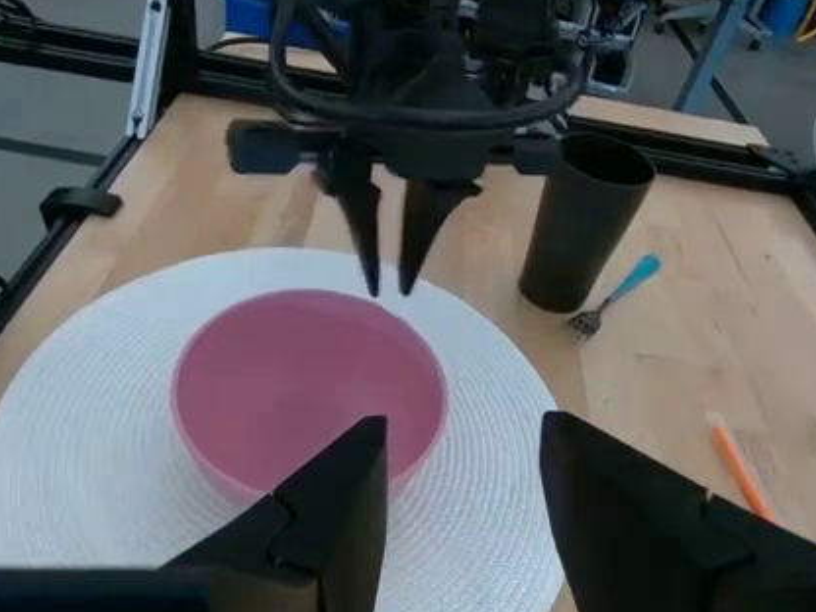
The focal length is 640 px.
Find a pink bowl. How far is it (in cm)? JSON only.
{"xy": [305, 361], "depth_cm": 40.2}
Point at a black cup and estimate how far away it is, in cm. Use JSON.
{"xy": [591, 159], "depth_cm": 49.0}
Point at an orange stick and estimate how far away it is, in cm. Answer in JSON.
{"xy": [726, 444], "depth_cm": 45.0}
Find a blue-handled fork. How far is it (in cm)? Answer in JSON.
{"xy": [587, 318], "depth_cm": 52.7}
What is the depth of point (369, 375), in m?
0.395
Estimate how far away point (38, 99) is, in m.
2.219
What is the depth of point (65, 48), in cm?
70.8
